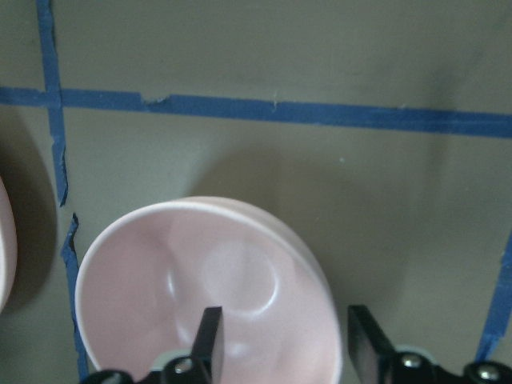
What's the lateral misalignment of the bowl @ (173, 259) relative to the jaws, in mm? Left: 60 millimeters
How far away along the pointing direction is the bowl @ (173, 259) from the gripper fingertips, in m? About 0.050 meters
